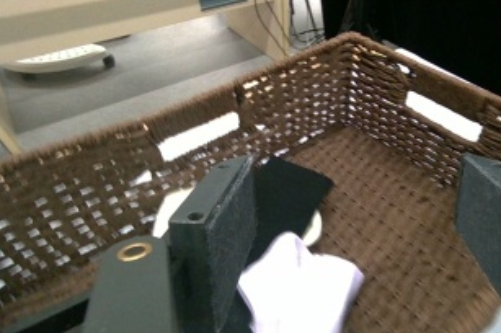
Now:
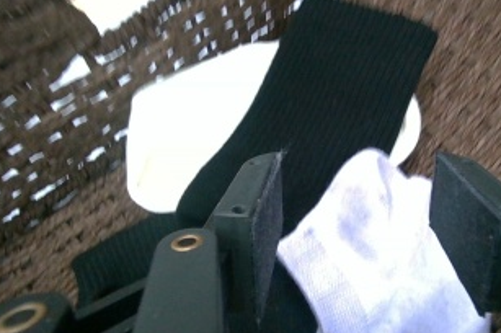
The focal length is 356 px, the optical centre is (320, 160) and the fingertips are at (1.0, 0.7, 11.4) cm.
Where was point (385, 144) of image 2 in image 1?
[299, 231]
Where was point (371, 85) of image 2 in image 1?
[296, 202]
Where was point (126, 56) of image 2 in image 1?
[171, 174]
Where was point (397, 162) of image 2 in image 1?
[306, 244]
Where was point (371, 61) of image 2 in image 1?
[298, 191]
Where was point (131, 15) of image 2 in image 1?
[180, 155]
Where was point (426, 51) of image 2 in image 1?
[325, 189]
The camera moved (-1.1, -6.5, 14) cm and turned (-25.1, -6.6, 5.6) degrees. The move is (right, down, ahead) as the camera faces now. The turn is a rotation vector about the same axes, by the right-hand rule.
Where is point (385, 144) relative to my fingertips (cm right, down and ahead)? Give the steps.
In image 1: (299, 231)
Lens distortion: small
With the camera's turn undone = (299, 231) rotated by (25.1, 6.6, -5.6) degrees = (340, 72)
Parallax in y = 72 − 144 = -72 px
Pixels from centre = 72 − 160 = -88 px
Depth = (focal length × move down − pixels from centre × move ahead) / parallax = (356 × (-6.5) − (-88) × 14) / (-72) = (-2314 − (-1232)) / (-72) = -1082 / (-72) = 15.0 cm
Right of the camera = (x − centre x) × depth / focal length = (385 − 320) × 15.0 / 356 = 2.7 cm
Down from the camera = (y − centre y) × depth / focal length = (144 − 160) × 15.0 / 356 = -0.7 cm
From the fingertips = (right, down, depth) − fingertips = (2.7, -0.7, 15.0) − (1.0, 0.7, 11.4) = (1.7, -1.4, 3.6) cm
Is that point where the fingertips would close? no
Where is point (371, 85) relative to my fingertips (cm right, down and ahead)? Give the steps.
In image 1: (296, 202)
Lens distortion: small
With the camera's turn undone = (296, 202) rotated by (25.1, 6.6, -5.6) degrees = (334, 42)
Parallax in y = 42 − 85 = -43 px
Pixels from centre = 42 − 160 = -118 px
Depth = (focal length × move down − pixels from centre × move ahead) / parallax = (356 × (-6.5) − (-118) × 14) / (-43) = (-2314 − (-1652)) / (-43) = -662 / (-43) = 15.4 cm
Right of the camera = (x − centre x) × depth / focal length = (371 − 320) × 15.4 / 356 = 2.2 cm
Down from the camera = (y − centre y) × depth / focal length = (85 − 160) × 15.4 / 356 = -3.2 cm
From the fingertips = (right, down, depth) − fingertips = (2.2, -3.2, 15.4) − (1.0, 0.7, 11.4) = (1.2, -3.9, 4.0) cm
Is that point where the fingertips would close? no
